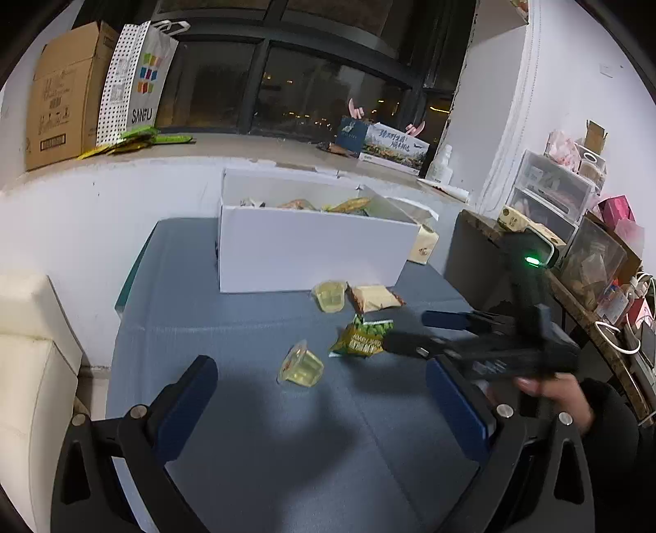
Checking: how far is the beige wafer pack at (375, 297) from the green snack bag at (363, 338), in centimetres? Answer in a sentence.
It comes to 10.7 cm.
Tell me the distance from the viewpoint to the blue table at (246, 410). Give it in centimetres. Answer in a sentence.
I'd estimate 20.1 cm.
Would you say the green snack bag at (363, 338) is behind the beige wafer pack at (375, 297), depth-wise, from the camera's view?
no
How far from the camera would you say the surface at (282, 69) is, in centimetres? Tell me briefly.
Maybe 72.0 cm.
how far away is the white box at (312, 246) from the blue table at (246, 410)
Give it in centimetres. Tell me briefly.
Just about 20.6 cm.
